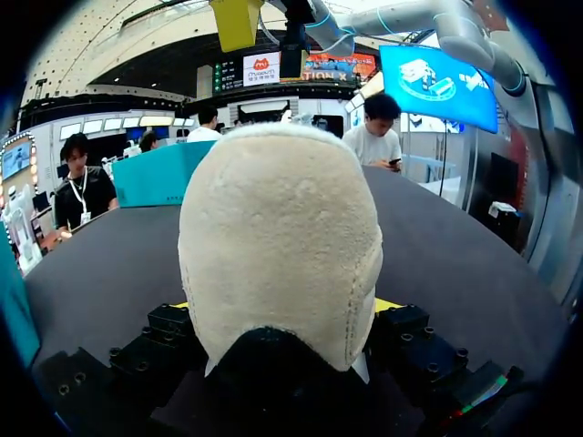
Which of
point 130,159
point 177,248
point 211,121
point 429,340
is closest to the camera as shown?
point 429,340

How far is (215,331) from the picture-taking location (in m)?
0.053

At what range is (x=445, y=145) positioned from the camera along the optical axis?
1.200m

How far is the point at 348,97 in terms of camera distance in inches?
222.89

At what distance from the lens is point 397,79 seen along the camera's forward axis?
1048 mm

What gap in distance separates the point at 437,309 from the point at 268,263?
0.160 meters

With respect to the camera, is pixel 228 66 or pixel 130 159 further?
pixel 228 66

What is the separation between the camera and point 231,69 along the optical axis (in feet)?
16.457

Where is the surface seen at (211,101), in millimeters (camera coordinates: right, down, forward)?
(-2965, -4637, 5854)

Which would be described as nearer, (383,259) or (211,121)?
(383,259)

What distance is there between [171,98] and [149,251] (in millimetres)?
7928

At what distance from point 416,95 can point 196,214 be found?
1.736 m

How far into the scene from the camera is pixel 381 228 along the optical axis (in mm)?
259

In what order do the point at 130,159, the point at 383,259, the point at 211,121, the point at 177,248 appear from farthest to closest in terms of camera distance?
the point at 211,121 → the point at 130,159 → the point at 177,248 → the point at 383,259

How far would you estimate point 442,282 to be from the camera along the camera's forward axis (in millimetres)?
143

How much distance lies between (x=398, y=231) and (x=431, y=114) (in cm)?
149.5

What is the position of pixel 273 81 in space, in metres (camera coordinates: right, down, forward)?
(-0.535, -4.776, 5.212)

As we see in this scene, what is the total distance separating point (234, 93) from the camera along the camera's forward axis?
578.2 cm

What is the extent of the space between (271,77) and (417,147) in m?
5.068

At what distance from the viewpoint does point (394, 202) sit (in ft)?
1.199

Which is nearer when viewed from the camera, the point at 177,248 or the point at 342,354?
the point at 342,354

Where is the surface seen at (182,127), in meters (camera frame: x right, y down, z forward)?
(-4.280, -3.811, 6.175)

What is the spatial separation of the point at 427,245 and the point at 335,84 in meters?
6.964
